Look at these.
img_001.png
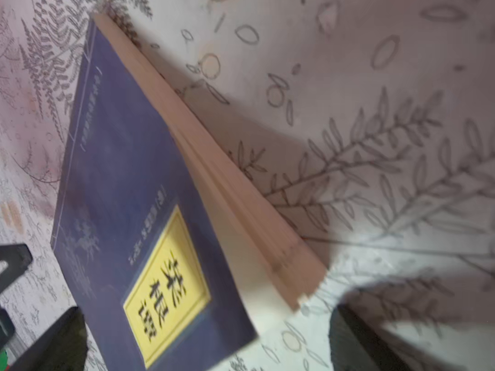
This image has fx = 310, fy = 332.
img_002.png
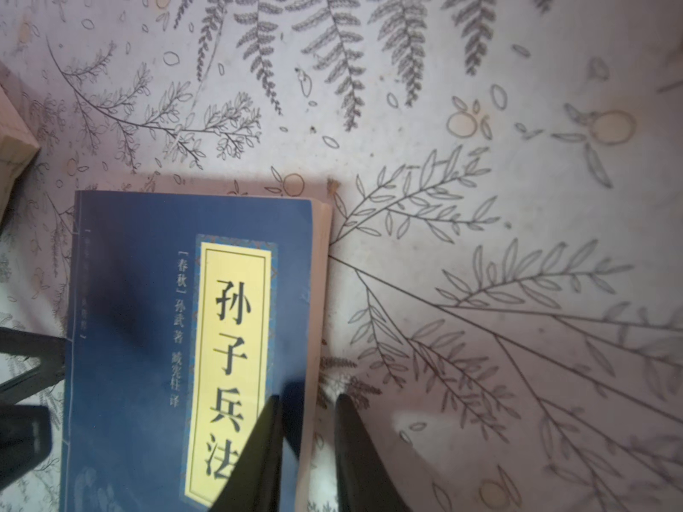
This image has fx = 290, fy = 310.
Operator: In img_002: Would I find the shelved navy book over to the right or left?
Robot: left
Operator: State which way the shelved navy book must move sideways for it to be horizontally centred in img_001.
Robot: right
